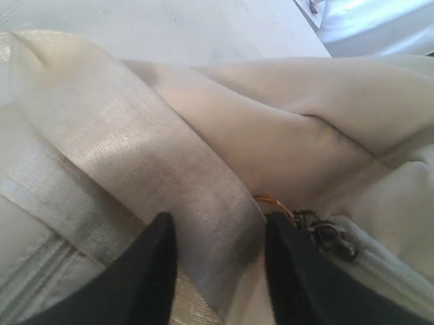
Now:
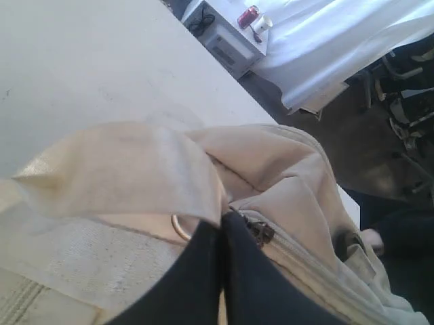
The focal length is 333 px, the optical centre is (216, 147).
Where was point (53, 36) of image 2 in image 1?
out of view
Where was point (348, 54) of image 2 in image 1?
[412, 37]
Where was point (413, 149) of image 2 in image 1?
out of view
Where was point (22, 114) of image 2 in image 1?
[67, 14]
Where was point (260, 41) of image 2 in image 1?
[315, 12]
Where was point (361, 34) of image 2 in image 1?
[431, 16]
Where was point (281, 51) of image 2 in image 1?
[337, 25]
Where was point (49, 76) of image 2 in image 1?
out of view
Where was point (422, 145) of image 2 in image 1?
out of view
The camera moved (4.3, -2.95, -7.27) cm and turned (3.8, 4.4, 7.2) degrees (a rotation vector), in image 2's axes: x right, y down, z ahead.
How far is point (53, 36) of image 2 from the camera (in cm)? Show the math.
Match in image 1: out of view, so can't triangulate
Depth by eye ≈ 34.9 cm
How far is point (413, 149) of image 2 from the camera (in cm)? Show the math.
Match in image 1: out of view, so can't triangulate
Depth by eye ≈ 354.3 cm
